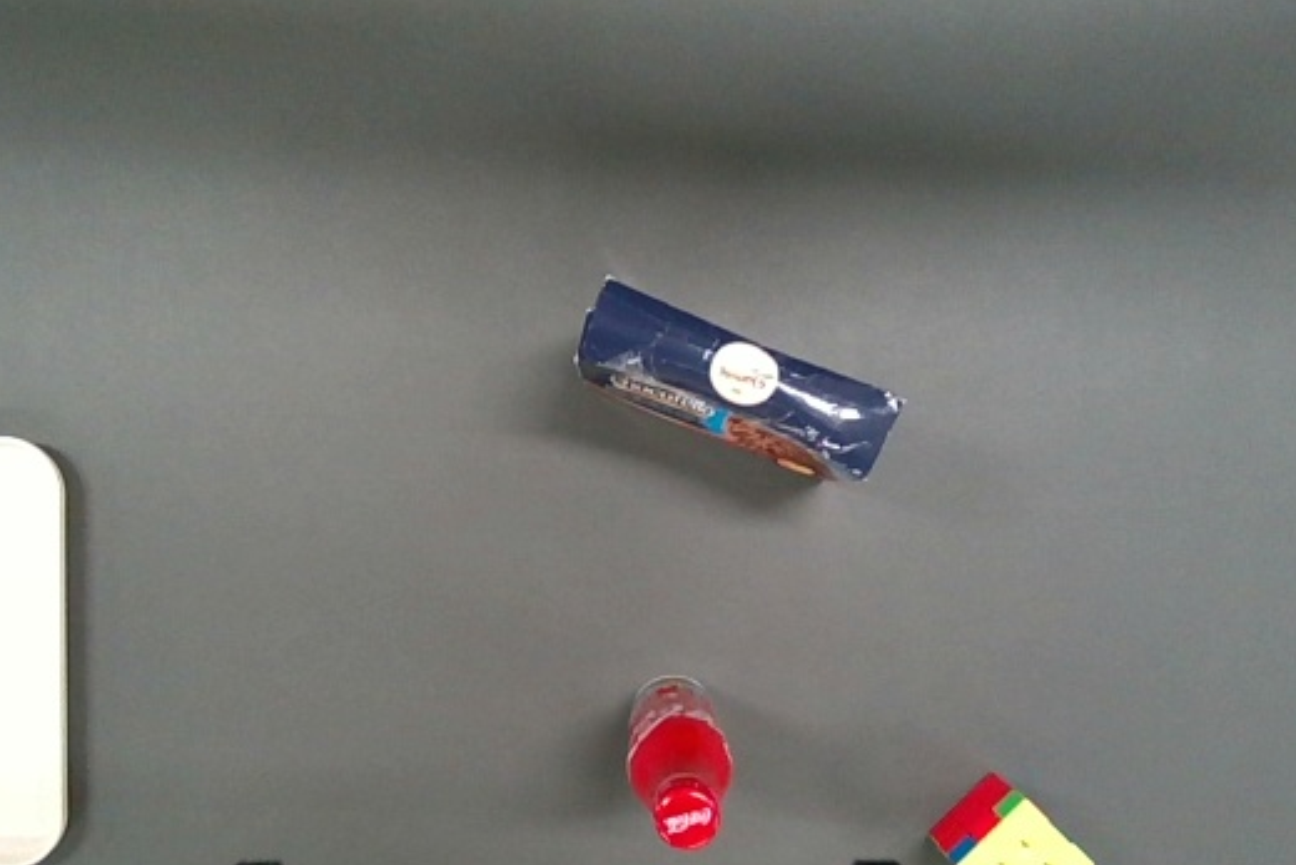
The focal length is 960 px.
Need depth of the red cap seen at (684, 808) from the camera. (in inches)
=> 16.0 in.
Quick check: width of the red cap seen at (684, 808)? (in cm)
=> 2.8 cm.
